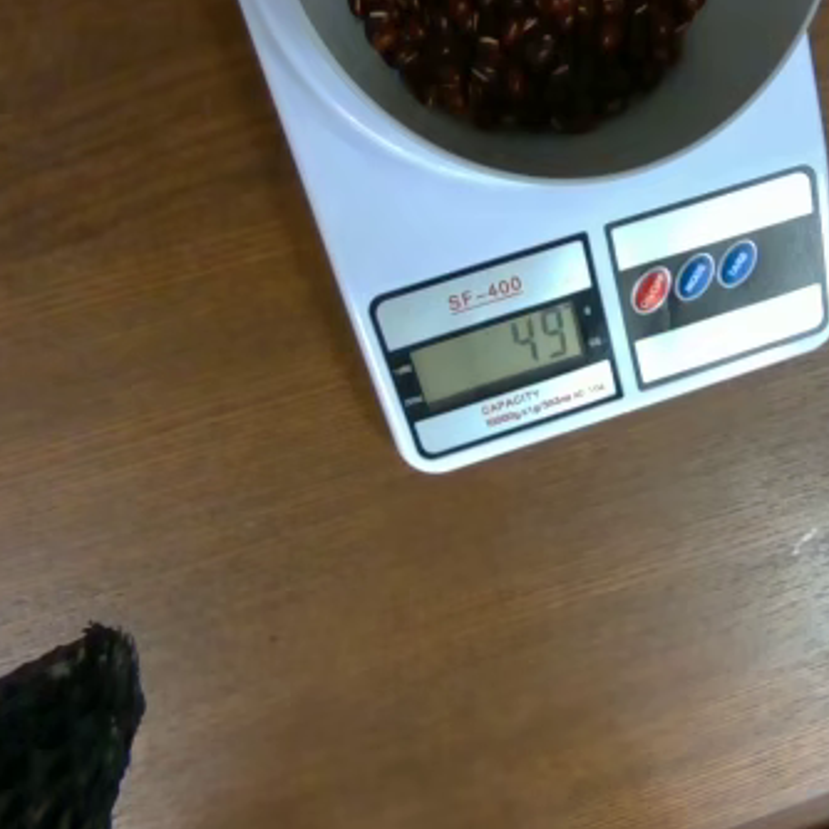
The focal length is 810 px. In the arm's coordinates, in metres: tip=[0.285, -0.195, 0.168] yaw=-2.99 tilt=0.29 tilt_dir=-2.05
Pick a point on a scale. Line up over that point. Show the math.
Scale: at (582, 274)
Spot straight below the gripper: (439, 397)
Gap right in the picture: about 0.043 m
Gap up in the picture: about 0.038 m
Picture right, in the arm's axes = (cos(yaw), sin(yaw)) = (cos(-2.99), sin(-2.99)) = (-0.989, -0.151)
Picture up, in the arm's axes = (-sin(yaw), cos(yaw)) = (0.151, -0.989)
Move = gap right * picture right + gap up * picture up = 0.043 * (-0.989, -0.151) + 0.038 * (0.151, -0.989) = (-0.037, -0.044) m
New position = tip + move = (0.285, -0.195) + (-0.037, -0.044) = (0.248, -0.239) m
Length of the move = sqrt((-0.037)^2 + (-0.044)^2) = 0.057 m
Lined up before the move (within 0.02 m)? 0.057 >= 0.02, so no
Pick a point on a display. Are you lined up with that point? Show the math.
Display: at (515, 348)
Spot straight below the gripper: (439, 397)
Gap right in the picture: about 0.023 m
Gap up in the picture: about 0.015 m
Picture right, in the arm's axes = (cos(yaw), sin(yaw)) = (cos(-2.99), sin(-2.99)) = (-0.989, -0.151)
Picture up, in the arm's axes = (-sin(yaw), cos(yaw)) = (0.151, -0.989)
Move = gap right * picture right + gap up * picture up = 0.023 * (-0.989, -0.151) + 0.015 * (0.151, -0.989) = (-0.020, -0.018) m
New position = tip + move = (0.285, -0.195) + (-0.020, -0.018) = (0.265, -0.213) m
Length of the move = sqrt((-0.020)^2 + (-0.018)^2) = 0.027 m
Lined up (within 0.02 m)? 0.027 >= 0.02, so no
